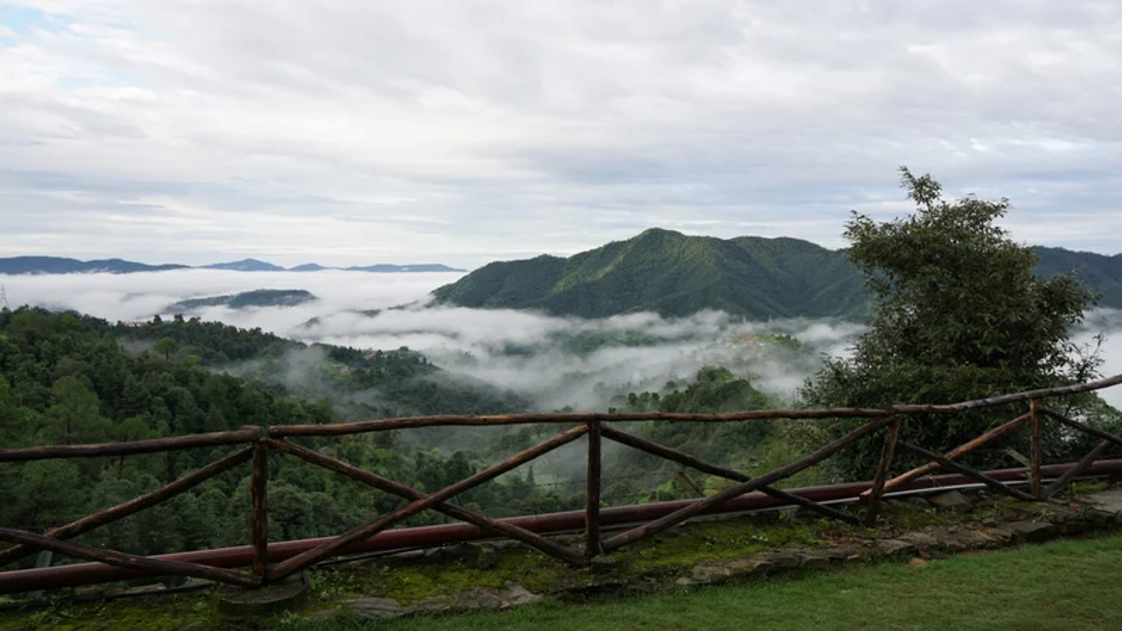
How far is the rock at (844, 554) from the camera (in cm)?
530.5
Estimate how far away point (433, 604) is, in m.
4.363
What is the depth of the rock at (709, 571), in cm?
494.5
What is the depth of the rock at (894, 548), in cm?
548.0
